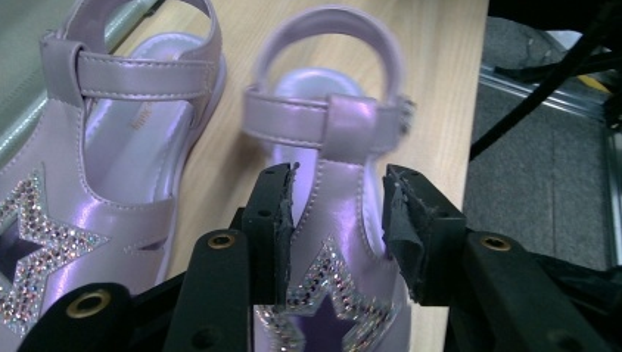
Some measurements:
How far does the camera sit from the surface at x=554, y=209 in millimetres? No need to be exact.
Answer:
924
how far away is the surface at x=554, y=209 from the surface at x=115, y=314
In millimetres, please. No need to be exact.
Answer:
1148
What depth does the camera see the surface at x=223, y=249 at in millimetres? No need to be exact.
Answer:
66
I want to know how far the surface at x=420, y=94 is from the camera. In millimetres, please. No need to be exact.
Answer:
198
